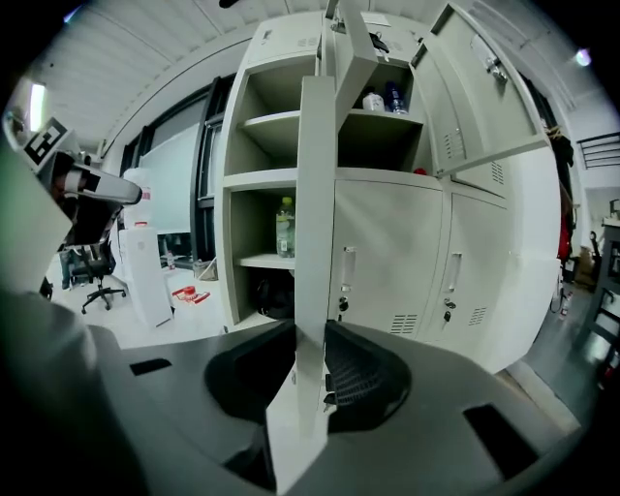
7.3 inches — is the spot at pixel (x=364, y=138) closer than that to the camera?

no

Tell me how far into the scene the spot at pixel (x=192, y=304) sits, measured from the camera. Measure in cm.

Somewhere near 58 centimeters.

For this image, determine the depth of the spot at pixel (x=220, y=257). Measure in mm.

Somewhere near 374 millimeters.

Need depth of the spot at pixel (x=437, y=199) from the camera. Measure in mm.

The spot at pixel (x=437, y=199) sits about 268 millimeters away.

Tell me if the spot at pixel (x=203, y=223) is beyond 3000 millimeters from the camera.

no

